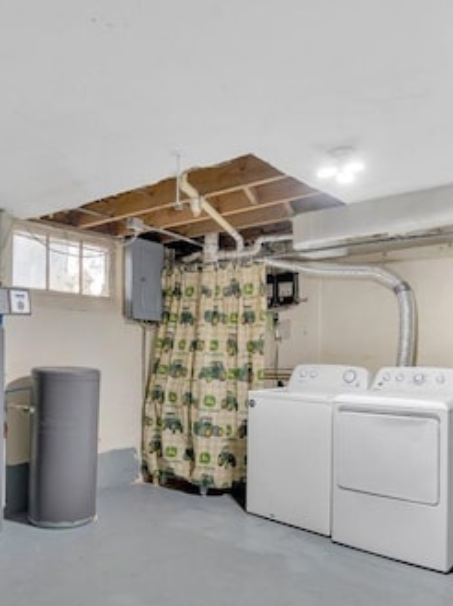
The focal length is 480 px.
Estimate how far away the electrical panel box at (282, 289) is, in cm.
423.0
